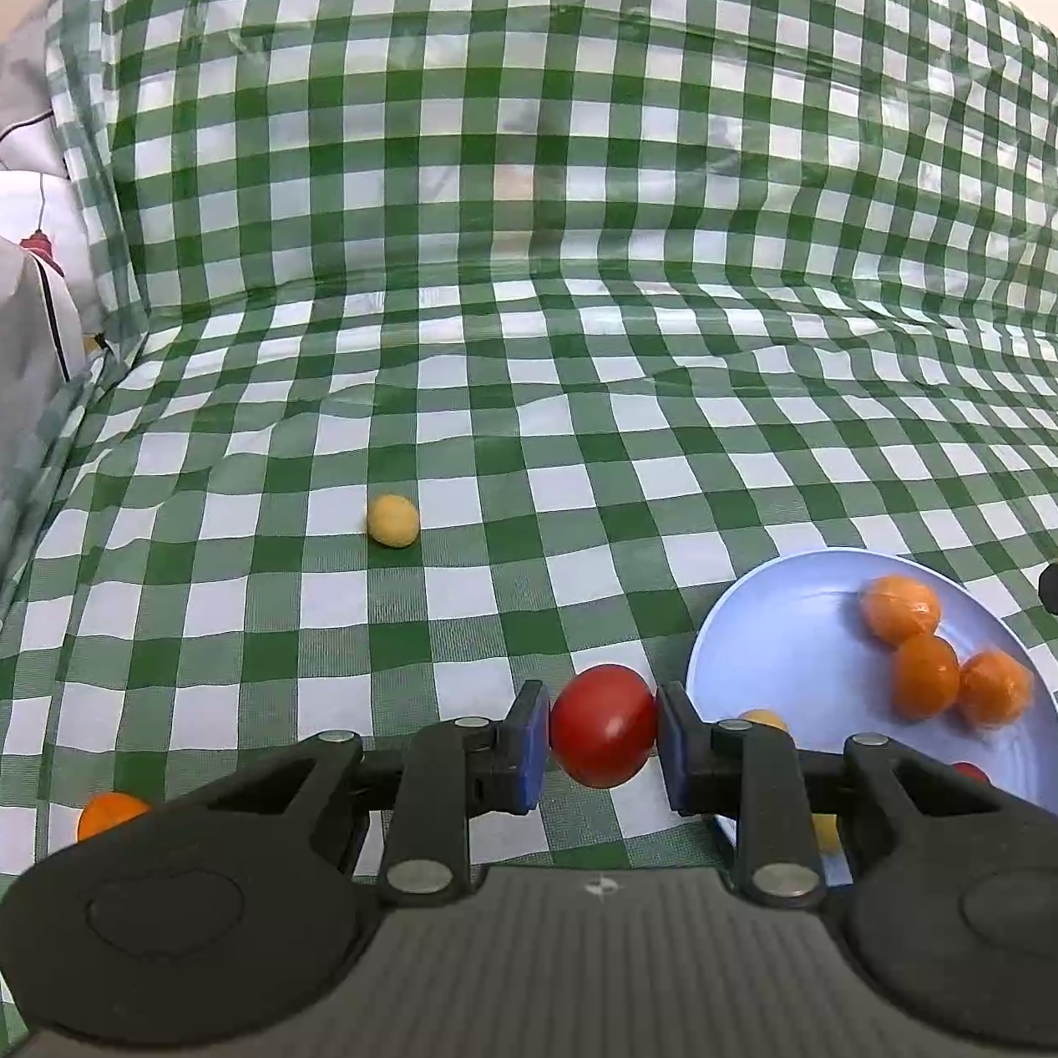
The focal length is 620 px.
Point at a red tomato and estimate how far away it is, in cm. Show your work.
Pixel: (602, 717)
Opposite edges: (576, 676), (632, 775)
Apparent size = sqrt((632 - 576)^2 + (775 - 676)^2) = 114 px
Actual size: about 2.8 cm
Depth = focal length * actual size / apparent size = 620 * 2.8 / 114 = 15.2 cm
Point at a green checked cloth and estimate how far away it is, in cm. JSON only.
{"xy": [666, 287], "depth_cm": 50.9}
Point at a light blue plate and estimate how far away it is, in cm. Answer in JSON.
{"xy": [787, 642], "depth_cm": 28.6}
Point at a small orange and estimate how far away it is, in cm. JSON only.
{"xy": [926, 672], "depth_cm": 24.8}
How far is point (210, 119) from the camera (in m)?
0.321
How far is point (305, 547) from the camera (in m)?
0.289
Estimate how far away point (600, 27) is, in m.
0.370
